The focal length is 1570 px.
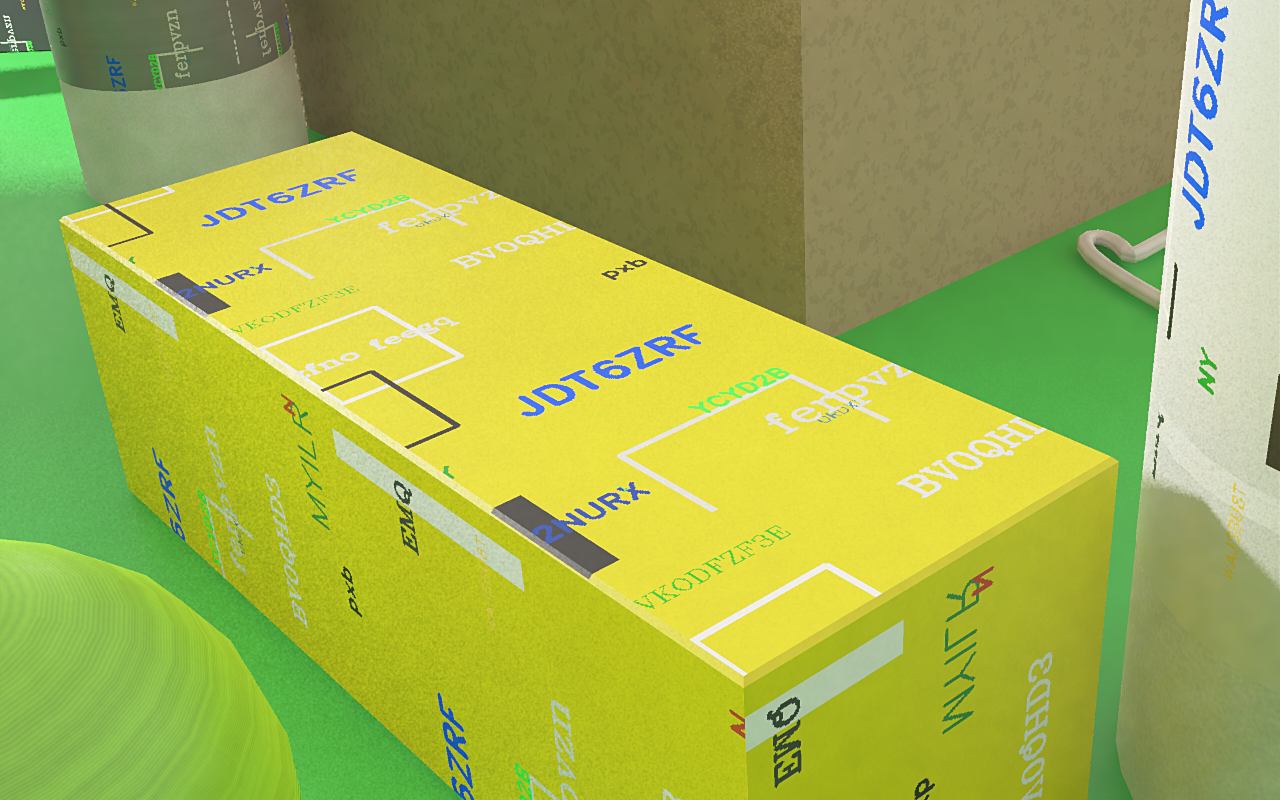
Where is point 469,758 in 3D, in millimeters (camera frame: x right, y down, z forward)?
(-27, 57, 249)

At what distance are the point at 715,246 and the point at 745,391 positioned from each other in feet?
0.573

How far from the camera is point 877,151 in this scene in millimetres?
384

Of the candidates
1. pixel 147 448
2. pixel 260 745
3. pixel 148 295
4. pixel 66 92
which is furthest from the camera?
pixel 66 92

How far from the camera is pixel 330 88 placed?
0.547 m

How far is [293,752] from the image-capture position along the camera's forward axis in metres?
0.272

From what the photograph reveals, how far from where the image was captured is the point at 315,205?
31.7 centimetres

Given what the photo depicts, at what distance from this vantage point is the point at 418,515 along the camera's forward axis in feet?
0.759

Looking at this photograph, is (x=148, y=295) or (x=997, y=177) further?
(x=997, y=177)

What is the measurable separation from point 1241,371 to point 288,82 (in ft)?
1.272

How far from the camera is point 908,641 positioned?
7.70 inches

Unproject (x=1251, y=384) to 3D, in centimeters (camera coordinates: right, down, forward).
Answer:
(7.6, -0.2, 19.7)

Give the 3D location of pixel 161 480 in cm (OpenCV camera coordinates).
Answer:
(-10.0, 1.7, 33.0)

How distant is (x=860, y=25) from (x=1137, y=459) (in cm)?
11.8

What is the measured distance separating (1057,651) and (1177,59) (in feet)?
0.935

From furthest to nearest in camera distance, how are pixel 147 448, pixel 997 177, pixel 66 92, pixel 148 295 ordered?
1. pixel 66 92
2. pixel 997 177
3. pixel 147 448
4. pixel 148 295

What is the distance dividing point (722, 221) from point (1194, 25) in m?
0.207

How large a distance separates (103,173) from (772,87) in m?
0.248

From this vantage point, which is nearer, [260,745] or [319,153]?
[260,745]

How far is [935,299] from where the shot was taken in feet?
1.355

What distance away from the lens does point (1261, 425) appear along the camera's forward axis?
0.646ft

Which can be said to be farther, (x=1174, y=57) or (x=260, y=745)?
(x=1174, y=57)

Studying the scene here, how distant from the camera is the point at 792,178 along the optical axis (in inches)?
14.72
